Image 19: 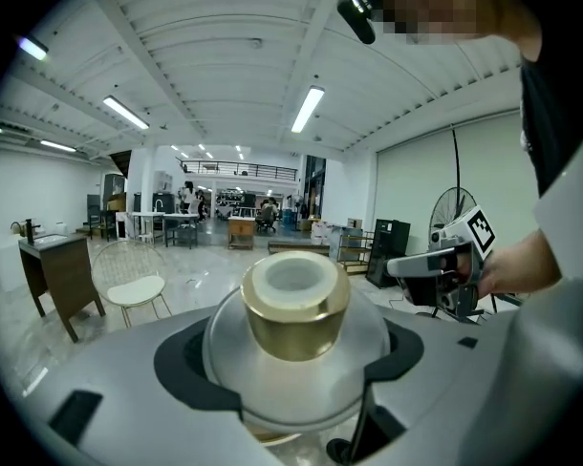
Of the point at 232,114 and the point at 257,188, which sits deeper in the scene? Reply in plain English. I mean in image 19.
The more distant is the point at 257,188.
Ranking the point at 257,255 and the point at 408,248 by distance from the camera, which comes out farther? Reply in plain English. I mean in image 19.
The point at 257,255 is deeper.
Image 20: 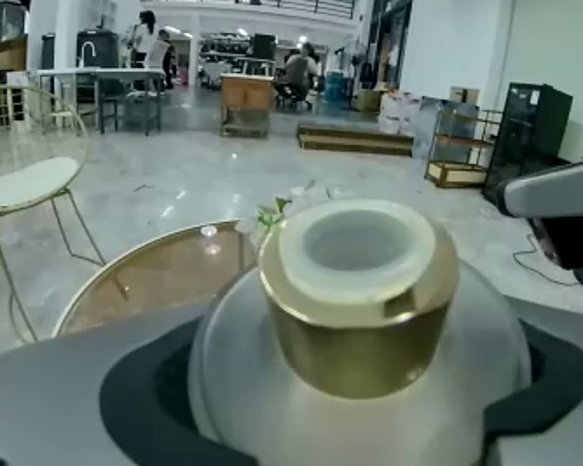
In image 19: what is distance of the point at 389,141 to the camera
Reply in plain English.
2.24 meters, roughly.
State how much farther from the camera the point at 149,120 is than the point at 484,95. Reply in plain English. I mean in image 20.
Around 1.10 meters, I think.
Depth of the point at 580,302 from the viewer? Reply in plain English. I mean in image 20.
Close to 0.87 meters.
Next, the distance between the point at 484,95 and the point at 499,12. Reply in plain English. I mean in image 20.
The distance is about 1.01 meters.
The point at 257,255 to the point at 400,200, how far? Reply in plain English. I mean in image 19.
My estimate is 3.17 meters.
